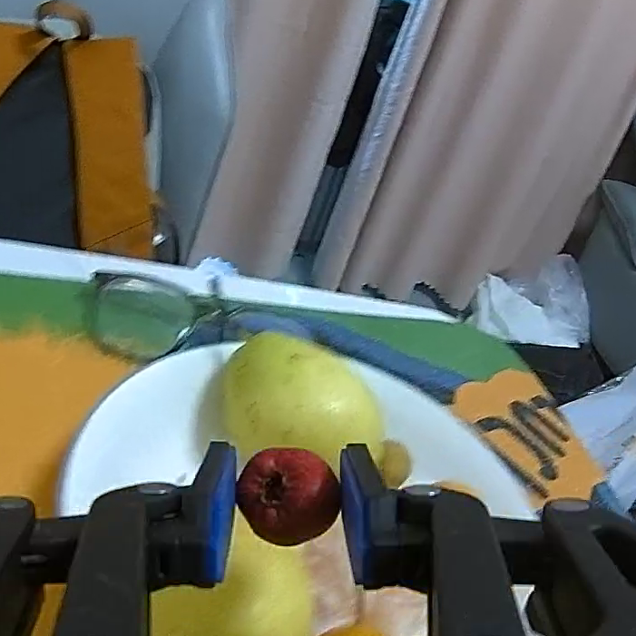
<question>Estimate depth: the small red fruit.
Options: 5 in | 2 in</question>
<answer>5 in</answer>
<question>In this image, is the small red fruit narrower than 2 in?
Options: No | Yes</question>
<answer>Yes</answer>
